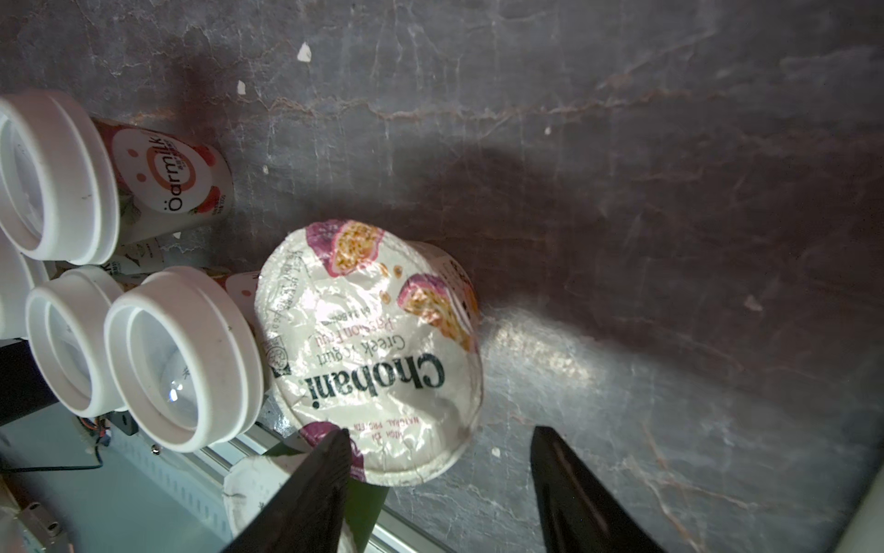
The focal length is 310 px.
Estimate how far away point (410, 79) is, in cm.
14.1
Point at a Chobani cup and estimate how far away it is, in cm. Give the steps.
Location: (366, 308)
Edges: (361, 223), (377, 484)
Span in pixels = sqrt((377 - 361)**2 + (484 - 223)**2) = 261 px
True span ~ 9.6 cm
Distance = focal length * true span / span in pixels = 310 * 9.6 / 261 = 11.4 cm
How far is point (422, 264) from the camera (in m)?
0.093
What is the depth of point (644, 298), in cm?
12.5
